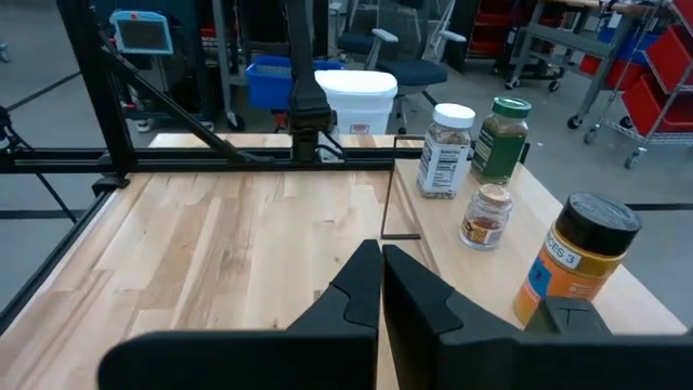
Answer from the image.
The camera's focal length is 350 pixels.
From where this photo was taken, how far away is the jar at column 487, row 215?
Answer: 0.341 meters.
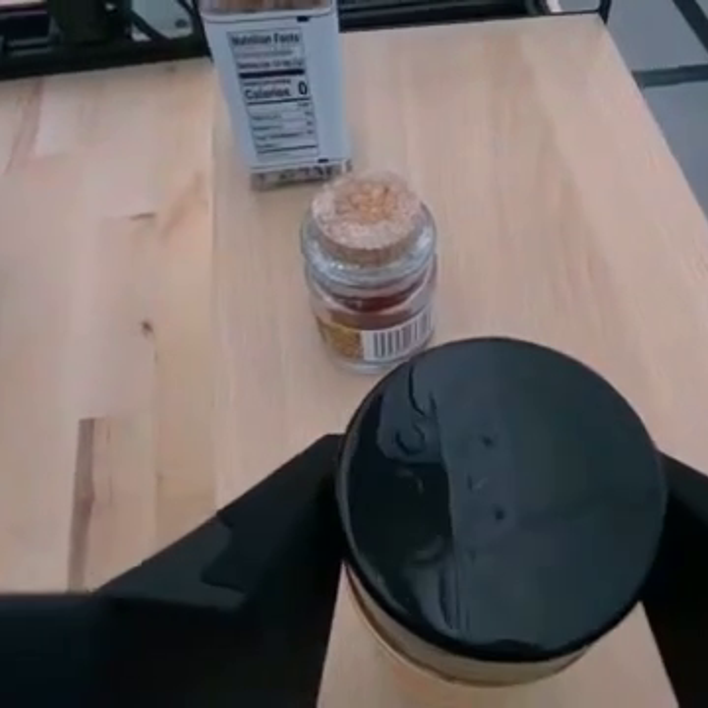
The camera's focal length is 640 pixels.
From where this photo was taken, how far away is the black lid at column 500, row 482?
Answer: 0.085 meters.
